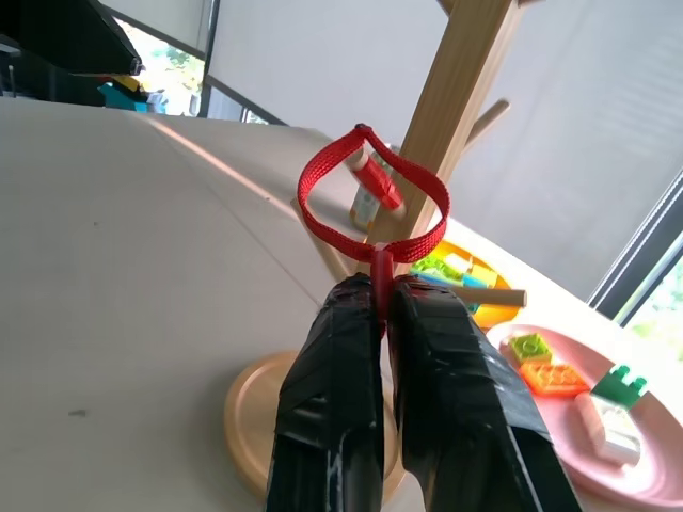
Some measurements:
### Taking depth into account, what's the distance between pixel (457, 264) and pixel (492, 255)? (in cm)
22.1 cm

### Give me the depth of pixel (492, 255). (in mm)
683 mm

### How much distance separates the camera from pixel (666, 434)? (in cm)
33.8 cm

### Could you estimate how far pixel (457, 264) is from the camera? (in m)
0.493 m

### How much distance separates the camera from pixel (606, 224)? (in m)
0.707 m

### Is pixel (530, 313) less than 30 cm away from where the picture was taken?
no

